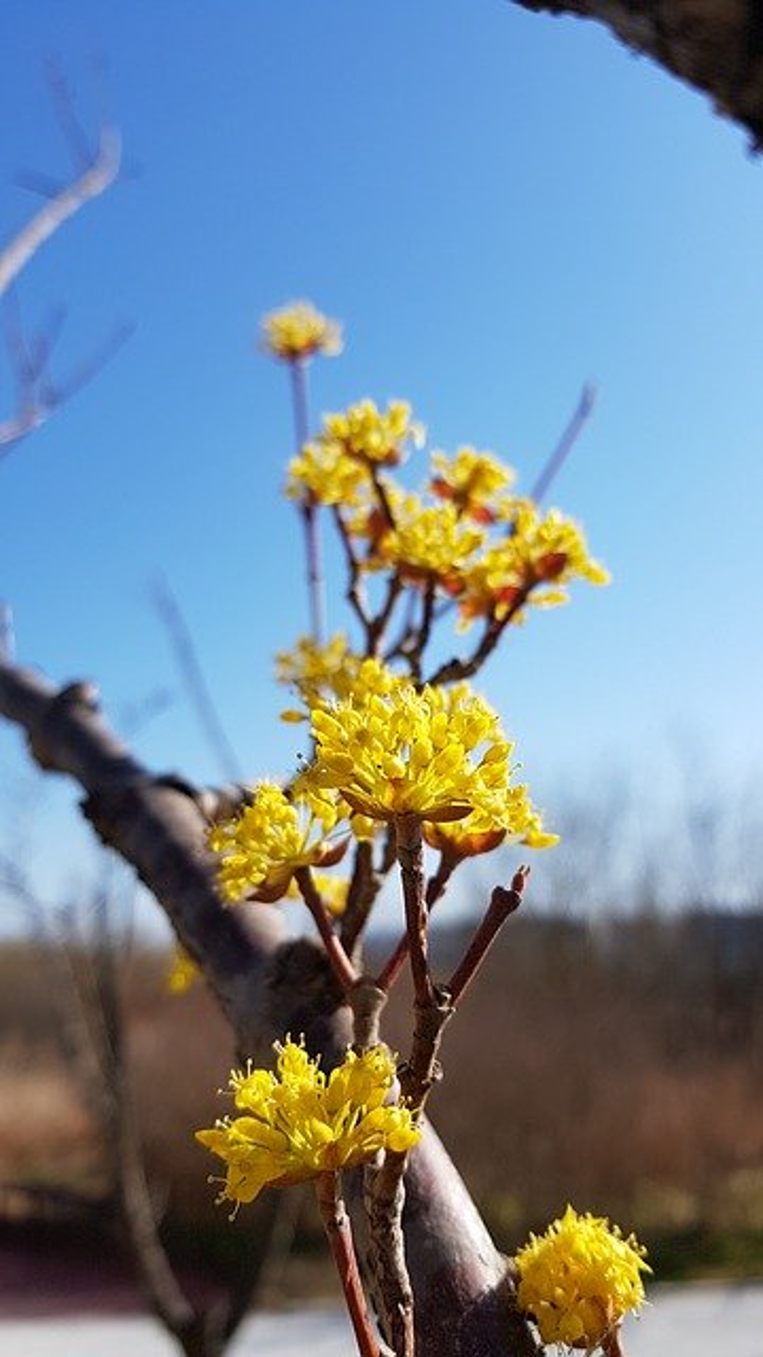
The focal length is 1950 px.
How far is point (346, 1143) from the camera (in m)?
0.204
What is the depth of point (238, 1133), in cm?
20.6
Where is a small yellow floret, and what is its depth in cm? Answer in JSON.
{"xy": [414, 753], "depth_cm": 20.5}
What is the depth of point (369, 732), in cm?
20.6
